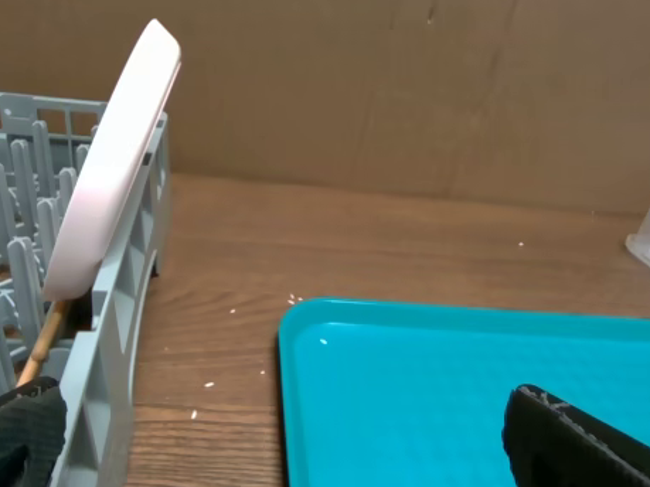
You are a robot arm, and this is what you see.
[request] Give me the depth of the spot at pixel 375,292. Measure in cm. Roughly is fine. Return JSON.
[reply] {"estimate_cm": 44}
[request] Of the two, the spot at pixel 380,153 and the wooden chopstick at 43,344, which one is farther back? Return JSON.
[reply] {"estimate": "spot at pixel 380,153"}
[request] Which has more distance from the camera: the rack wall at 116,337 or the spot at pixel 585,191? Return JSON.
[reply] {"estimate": "spot at pixel 585,191"}
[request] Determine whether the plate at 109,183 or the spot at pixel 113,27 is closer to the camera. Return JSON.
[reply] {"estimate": "plate at 109,183"}
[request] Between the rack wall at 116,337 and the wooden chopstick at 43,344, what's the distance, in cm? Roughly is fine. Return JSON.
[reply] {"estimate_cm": 7}
